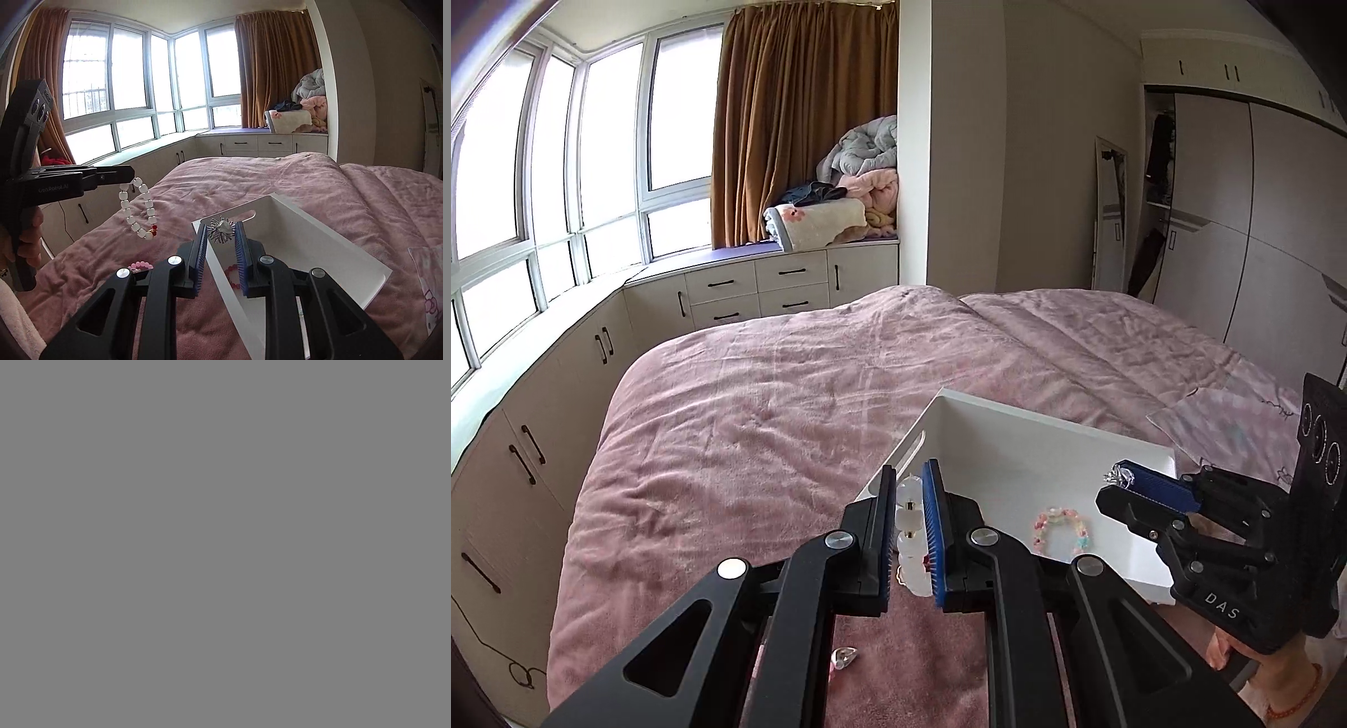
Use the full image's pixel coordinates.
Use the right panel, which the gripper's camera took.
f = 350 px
the tray near column 1017, row 442 depth ... 37.9 centimeters
the surface at column 661, row 536 depth ... 30.3 centimeters
closer one (the surface at column 979, row 132, the surface at column 1159, row 397) ... the surface at column 1159, row 397
